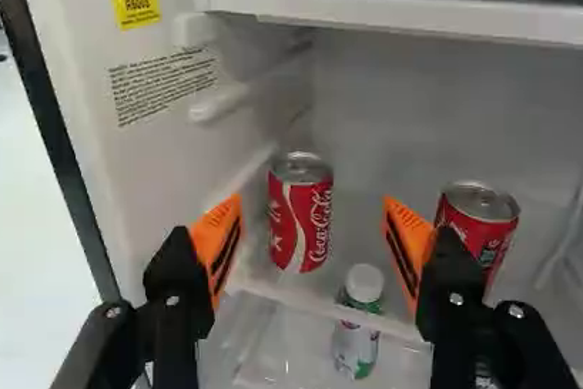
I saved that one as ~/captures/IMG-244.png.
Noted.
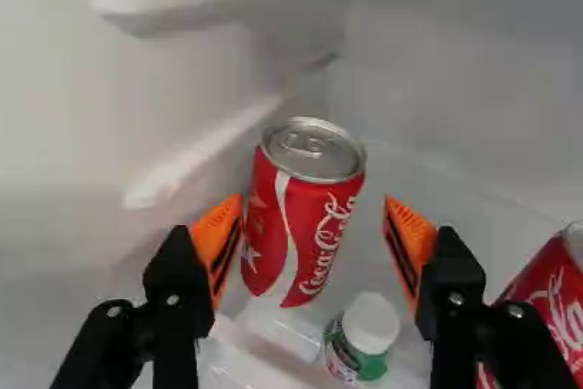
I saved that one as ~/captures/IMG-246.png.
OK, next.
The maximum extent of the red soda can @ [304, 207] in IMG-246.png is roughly one hundred six millimetres.
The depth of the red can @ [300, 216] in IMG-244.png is two hundred eighty-nine millimetres.
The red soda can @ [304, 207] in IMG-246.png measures fifty-two millimetres across.
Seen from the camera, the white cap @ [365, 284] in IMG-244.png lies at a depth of three hundred fifty-five millimetres.
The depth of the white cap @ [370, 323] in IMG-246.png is two hundred forty-one millimetres.
